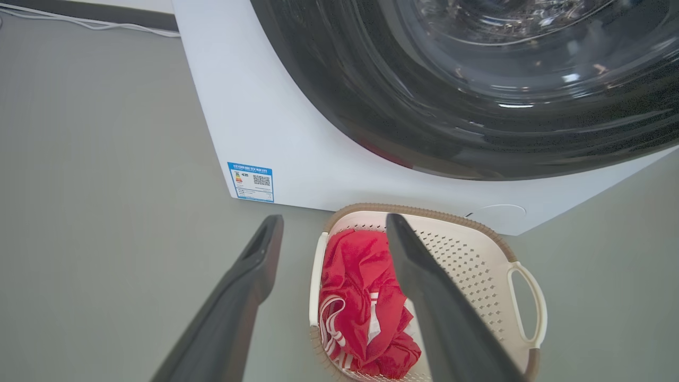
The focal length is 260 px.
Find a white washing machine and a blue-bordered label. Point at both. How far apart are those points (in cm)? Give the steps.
White washing machine: pixel (477, 109), depth ≈ 28.3 cm
Blue-bordered label: pixel (251, 176), depth ≈ 44.4 cm
Offset across the image ≈ 31.1 cm
Depth offset = 44.4 - 28.3 = 16.1 cm
Distance = √(offset across the image² + depth offset²) = √(31.1² + 16.1²) = 35.0 cm
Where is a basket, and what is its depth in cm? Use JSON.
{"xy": [472, 253], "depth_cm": 43.7}
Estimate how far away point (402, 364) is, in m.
0.368
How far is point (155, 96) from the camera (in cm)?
63.7
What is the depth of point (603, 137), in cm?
26.9
